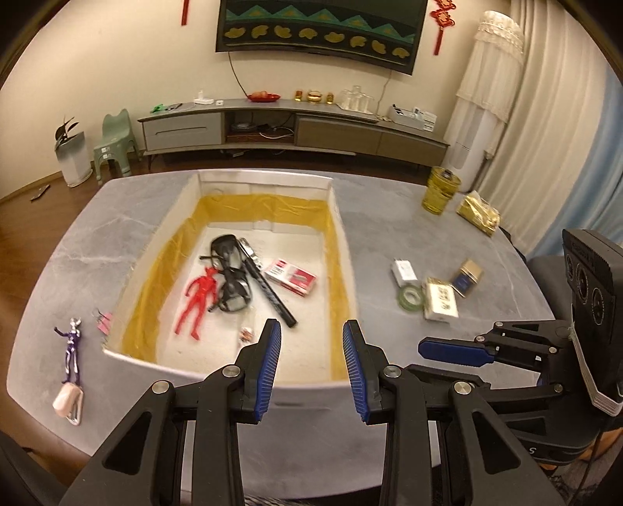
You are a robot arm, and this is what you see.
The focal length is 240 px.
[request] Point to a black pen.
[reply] (271, 294)
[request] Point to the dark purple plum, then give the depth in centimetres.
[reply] I don't see the dark purple plum anywhere in the frame.
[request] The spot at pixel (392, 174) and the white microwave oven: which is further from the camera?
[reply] I can't answer that: there isn't a white microwave oven in the photo.
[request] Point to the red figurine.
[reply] (199, 298)
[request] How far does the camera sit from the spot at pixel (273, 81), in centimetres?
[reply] 138.1 centimeters
